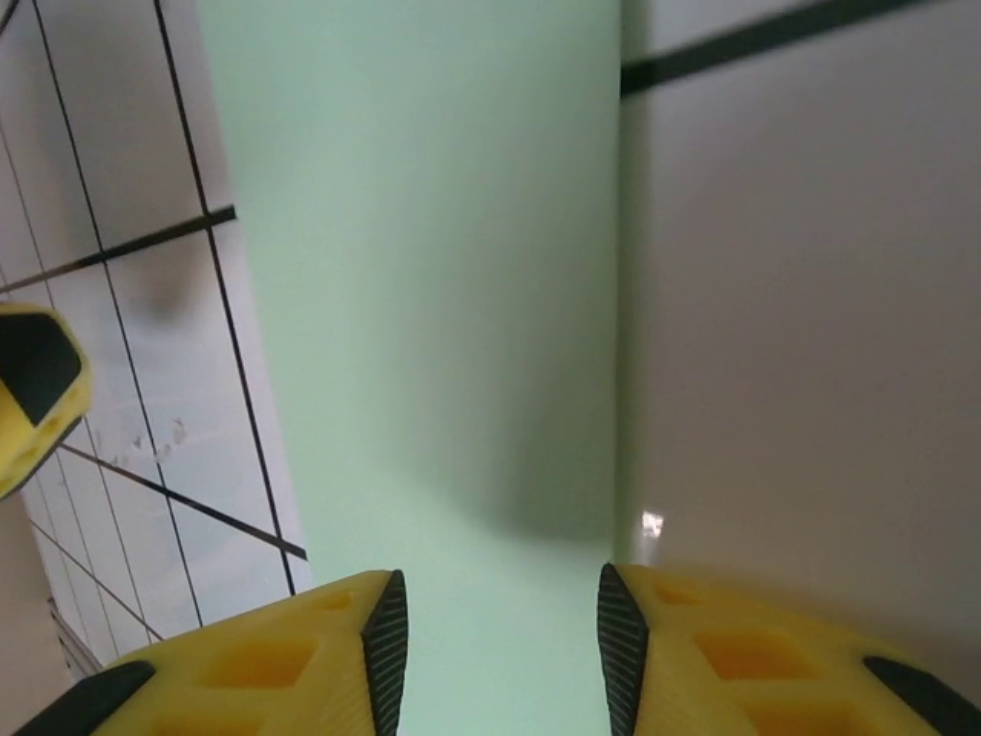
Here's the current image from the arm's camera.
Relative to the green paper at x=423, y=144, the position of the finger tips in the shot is lower.
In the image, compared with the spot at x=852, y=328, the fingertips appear lower.
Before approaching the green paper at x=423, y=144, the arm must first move 1.4 centimeters to the left and 6.1 centimeters up.
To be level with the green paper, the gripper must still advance 4.7 centimeters.
